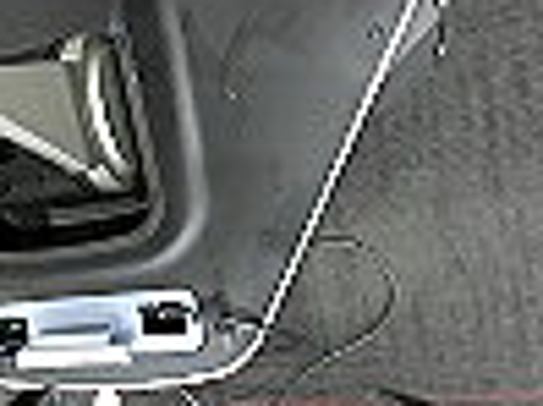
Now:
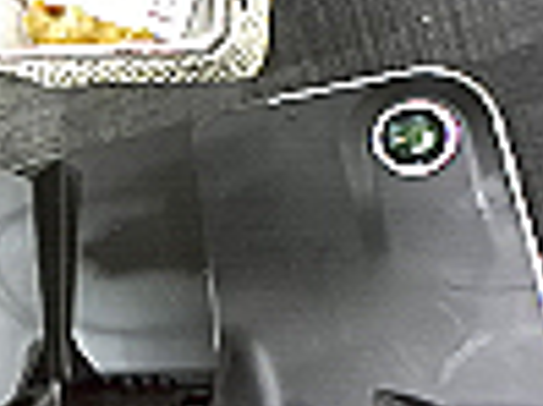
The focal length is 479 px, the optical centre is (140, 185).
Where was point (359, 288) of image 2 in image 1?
out of view
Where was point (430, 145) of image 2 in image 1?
out of view
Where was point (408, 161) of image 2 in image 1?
out of view
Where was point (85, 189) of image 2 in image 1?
out of view
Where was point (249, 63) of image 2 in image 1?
out of view
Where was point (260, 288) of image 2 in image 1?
out of view
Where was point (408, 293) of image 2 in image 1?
out of view
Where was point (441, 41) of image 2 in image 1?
out of view
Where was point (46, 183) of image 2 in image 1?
out of view
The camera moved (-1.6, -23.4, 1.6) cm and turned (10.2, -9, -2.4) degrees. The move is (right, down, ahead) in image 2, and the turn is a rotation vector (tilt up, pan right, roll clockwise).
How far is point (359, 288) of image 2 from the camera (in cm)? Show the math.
In image 1: out of view, so can't triangulate
Estimated depth: about 36.6 cm
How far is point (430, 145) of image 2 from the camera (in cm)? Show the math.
In image 1: out of view, so can't triangulate
Estimated depth: about 34.0 cm
